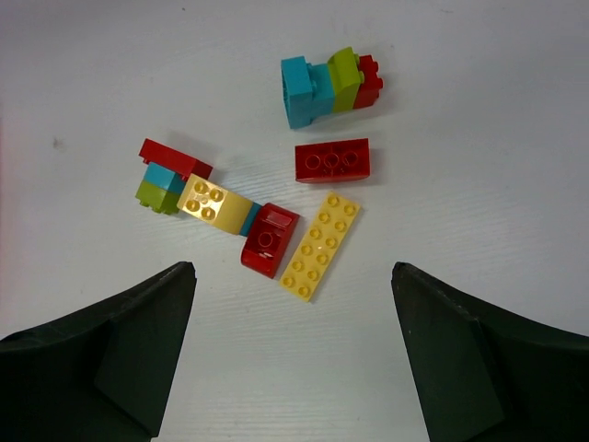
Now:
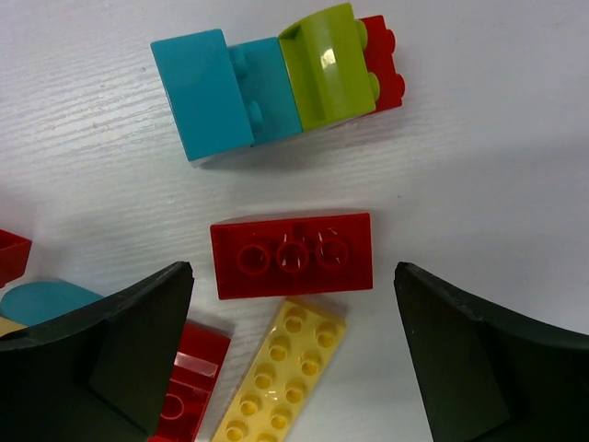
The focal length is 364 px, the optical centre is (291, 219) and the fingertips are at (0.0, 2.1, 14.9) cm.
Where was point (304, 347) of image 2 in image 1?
[337, 216]
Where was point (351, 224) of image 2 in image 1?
[359, 144]
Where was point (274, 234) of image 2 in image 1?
[323, 149]
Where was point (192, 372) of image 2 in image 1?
[278, 221]
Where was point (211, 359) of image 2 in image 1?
[287, 215]
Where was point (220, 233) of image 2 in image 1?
[298, 149]
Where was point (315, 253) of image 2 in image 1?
[342, 158]
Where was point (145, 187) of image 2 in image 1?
[268, 141]
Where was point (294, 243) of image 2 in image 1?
[332, 154]
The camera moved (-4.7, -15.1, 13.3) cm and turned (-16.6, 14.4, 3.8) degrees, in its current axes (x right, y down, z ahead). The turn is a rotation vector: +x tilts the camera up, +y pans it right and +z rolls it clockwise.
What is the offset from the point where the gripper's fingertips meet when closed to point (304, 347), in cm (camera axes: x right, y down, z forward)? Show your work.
In image 1: (337, 216)
Lens distortion: small
Without the rotation = (337, 216) rotated by (16.6, -14.4, -3.8) degrees = (240, 107)
Shift in y = 107 - 347 = -240 px
Pixels from centre = 107 - 219 = -112 px
Depth = (focal length * move down - pixels from centre * move ahead) / shift = (364 * (-15.1) - (-112) * 13.3) / (-240) = (-5496.4 - (-1489.6)) / (-240) = -4006.8 / (-240) = 16.7 cm
Right of the camera = (x - centre x) * depth / focal length = (304 - 291) * 16.7 / 364 = 0.6 cm
Down from the camera = (y - centre y) * depth / focal length = (347 - 219) * 16.7 / 364 = 5.9 cm
Offset = (right, down, depth) - fingertips = (0.6, 5.9, 16.7) - (0.0, 2.1, 14.9) = (0.6, 3.8, 1.8) cm
Between the fingers? no
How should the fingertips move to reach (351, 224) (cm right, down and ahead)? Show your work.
In image 1: (359, 144)
Lens distortion: small
Without the rotation = (359, 144) rotated by (16.6, -14.4, -3.8) degrees = (259, 23)
Shift in y = 23 - 224 = -201 px
Pixels from centre = 23 - 219 = -196 px
Depth = (focal length * move down - pixels from centre * move ahead) / shift = (364 * (-15.1) - (-196) * 13.3) / (-201) = (-5496.4 - (-2606.8)) / (-201) = -2889.6 / (-201) = 14.4 cm
Right of the camera = (x - centre x) * depth / focal length = (351 - 291) * 14.4 / 364 = 2.4 cm
Down from the camera = (y - centre y) * depth / focal length = (224 - 219) * 14.4 / 364 = 0.2 cm
Offset = (right, down, depth) - fingertips = (2.4, 0.2, 14.4) - (0.0, 2.1, 14.9) = (2.4, -1.9, -0.5) cm
Between the fingers? maybe
